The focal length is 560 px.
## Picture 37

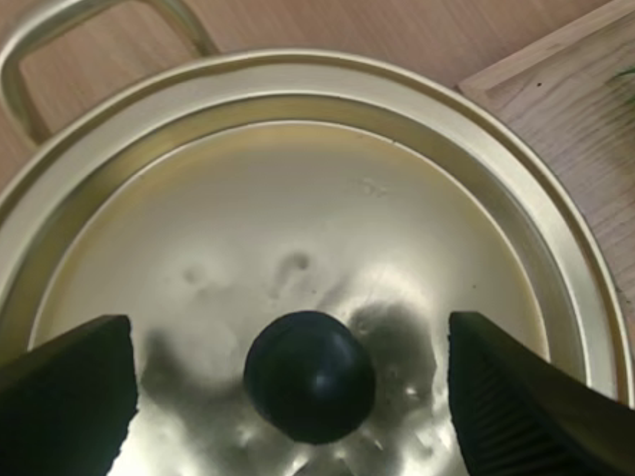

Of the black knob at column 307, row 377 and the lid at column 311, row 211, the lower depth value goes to the black knob.
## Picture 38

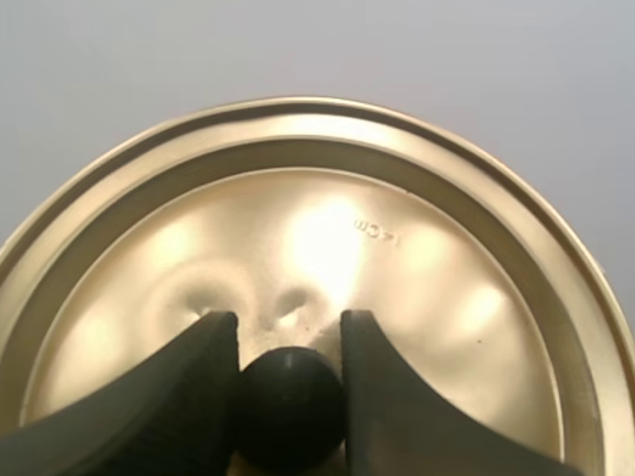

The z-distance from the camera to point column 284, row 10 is 38.6 centimeters.
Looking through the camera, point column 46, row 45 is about 40.9 centimeters away.
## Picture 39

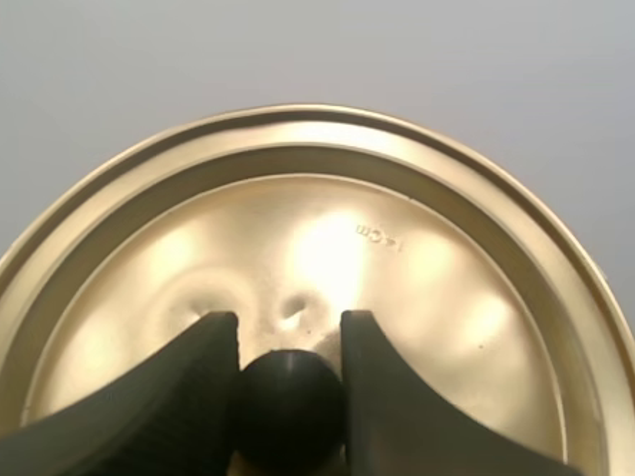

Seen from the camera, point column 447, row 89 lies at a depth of 36.0 centimeters.
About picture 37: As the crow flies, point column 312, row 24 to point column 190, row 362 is 15.8 centimeters.
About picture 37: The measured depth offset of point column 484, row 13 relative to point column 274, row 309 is 10.3 centimeters.
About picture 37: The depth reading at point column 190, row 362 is 13.9 centimeters.
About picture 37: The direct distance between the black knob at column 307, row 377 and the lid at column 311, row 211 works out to 5.1 centimeters.
